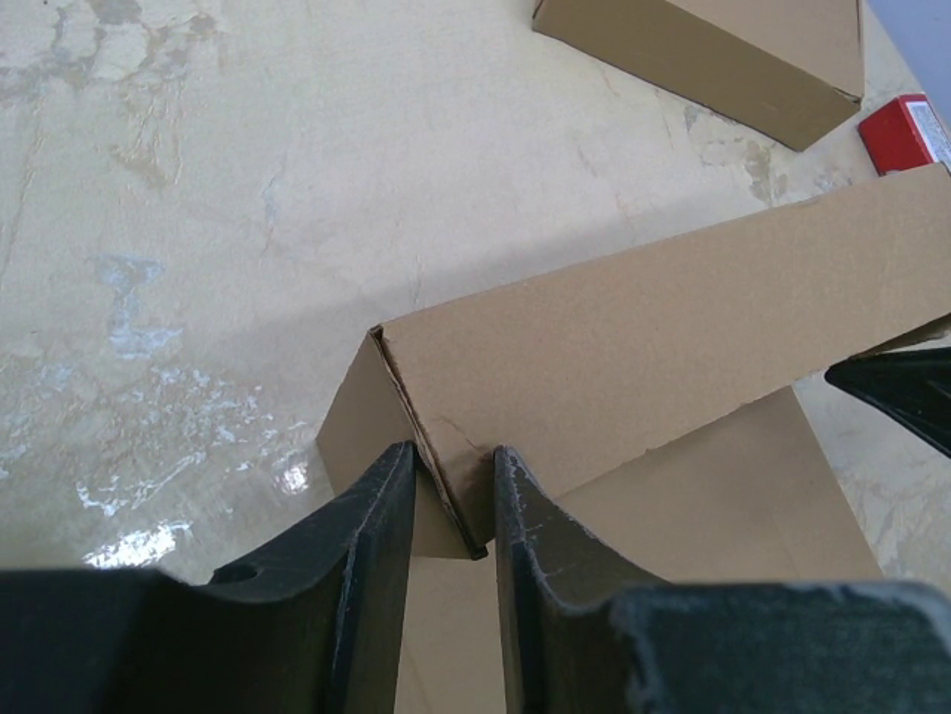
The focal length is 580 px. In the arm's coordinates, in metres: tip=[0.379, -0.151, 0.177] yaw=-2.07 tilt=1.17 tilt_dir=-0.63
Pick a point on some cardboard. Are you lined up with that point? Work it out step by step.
Cardboard: pixel (770, 63)
Going straight down, the gripper lands at: (453, 457)
Error right in the image ≈ 0.270 m
Error up in the image ≈ 0.322 m
Image right, in the arm's axes = (cos(yaw), sin(yaw)) = (cos(-2.07), sin(-2.07)) = (-0.479, -0.878)
Image up, in the arm's axes = (-sin(yaw), cos(yaw)) = (0.878, -0.479)
Move = error right × image right + error up × image up = 0.270 × (-0.479, -0.878) + 0.322 × (0.878, -0.479) = (0.153, -0.391) m
Goal = tip + move = (0.379, -0.151) + (0.153, -0.391) = (0.532, -0.542) m
Distance to move = √(0.153² + (-0.391)²) = 0.420 m
Lined up (within 0.02 m)? 0.420 ≥ 0.02, so no
